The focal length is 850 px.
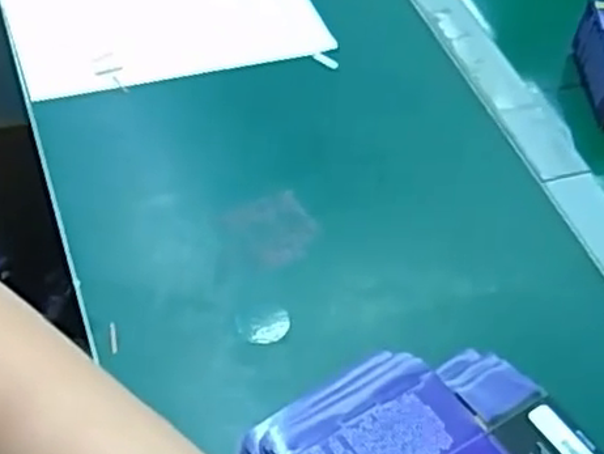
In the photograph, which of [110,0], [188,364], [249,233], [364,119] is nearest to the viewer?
[188,364]

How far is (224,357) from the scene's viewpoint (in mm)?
455

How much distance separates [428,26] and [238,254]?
0.265 m

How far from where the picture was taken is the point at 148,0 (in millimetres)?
857

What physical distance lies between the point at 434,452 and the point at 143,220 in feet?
0.744

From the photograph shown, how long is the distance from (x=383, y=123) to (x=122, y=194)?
0.182 metres

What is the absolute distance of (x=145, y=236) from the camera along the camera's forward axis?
1.669ft

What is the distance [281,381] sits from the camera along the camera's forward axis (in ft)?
1.489

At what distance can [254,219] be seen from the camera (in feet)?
1.718

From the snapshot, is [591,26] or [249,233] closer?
[249,233]

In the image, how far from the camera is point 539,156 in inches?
22.38

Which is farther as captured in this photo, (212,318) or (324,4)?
(324,4)

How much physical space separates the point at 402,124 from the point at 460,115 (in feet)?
0.136

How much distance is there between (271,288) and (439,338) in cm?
10.8

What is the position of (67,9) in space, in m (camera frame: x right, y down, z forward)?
(-0.218, -0.202, 0.850)

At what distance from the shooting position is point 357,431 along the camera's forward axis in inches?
16.01

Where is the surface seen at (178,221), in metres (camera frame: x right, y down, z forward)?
(-0.073, -0.002, 0.519)

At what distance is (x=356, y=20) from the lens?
66.8 cm

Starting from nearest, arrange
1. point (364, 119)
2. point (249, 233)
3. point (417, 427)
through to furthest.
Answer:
point (417, 427)
point (249, 233)
point (364, 119)

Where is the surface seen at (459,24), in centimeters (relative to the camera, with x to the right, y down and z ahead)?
(12.5, -15.9, 67.6)

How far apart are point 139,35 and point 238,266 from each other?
1.492ft

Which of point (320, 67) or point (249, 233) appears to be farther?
point (320, 67)

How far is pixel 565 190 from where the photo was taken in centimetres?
55.3
